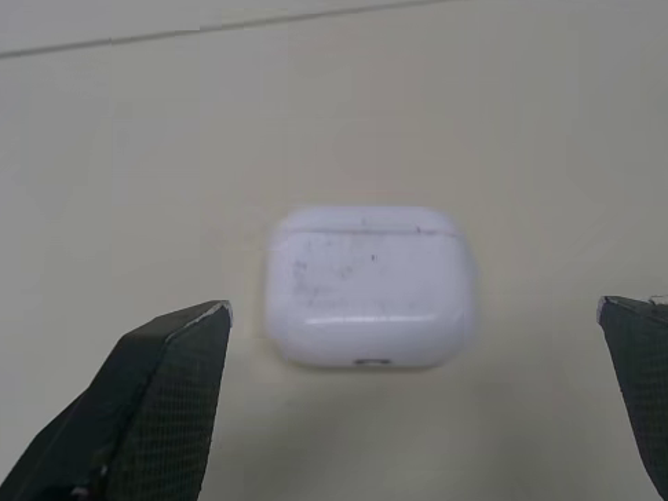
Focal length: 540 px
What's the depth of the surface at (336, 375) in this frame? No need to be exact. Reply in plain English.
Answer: 5 inches, roughly.
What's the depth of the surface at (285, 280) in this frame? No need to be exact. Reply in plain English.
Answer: 5 inches, roughly.
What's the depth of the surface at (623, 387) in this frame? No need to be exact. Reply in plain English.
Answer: 4 inches, roughly.
